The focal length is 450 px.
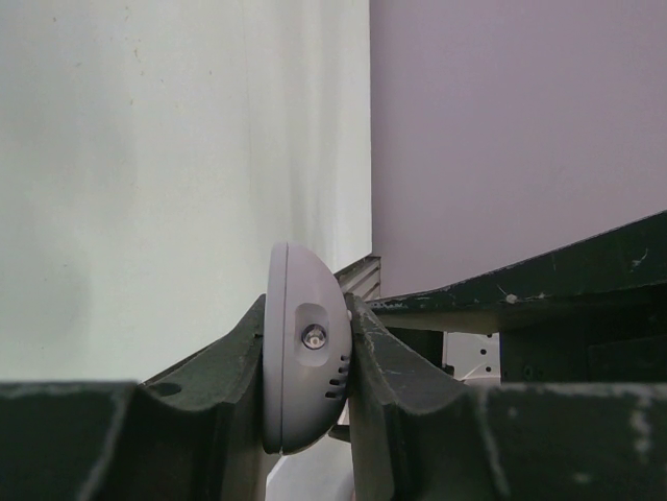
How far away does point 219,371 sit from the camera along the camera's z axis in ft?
0.280

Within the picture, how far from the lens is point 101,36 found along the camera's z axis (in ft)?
0.726

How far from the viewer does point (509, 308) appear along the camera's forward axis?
162 mm

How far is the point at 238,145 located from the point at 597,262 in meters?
0.275

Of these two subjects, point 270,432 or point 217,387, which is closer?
point 217,387

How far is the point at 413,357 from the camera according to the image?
9.6 centimetres

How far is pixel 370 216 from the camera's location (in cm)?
78.3

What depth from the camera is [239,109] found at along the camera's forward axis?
35.2 cm

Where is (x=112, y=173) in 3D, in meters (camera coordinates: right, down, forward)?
(-0.117, -0.040, 0.230)

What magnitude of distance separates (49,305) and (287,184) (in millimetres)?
276

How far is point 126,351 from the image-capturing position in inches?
9.59

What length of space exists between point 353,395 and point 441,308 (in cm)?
7.0

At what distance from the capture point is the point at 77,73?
20.9cm

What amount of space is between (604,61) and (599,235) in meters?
0.683

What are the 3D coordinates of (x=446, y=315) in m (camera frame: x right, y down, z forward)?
(0.043, 0.025, 0.174)

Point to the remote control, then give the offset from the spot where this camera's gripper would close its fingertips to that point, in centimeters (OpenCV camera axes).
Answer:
(305,360), offset (0.1, 0.5, -5.0)

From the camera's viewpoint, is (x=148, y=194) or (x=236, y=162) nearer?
(x=148, y=194)

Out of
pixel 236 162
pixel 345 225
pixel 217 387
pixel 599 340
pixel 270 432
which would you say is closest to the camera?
pixel 217 387
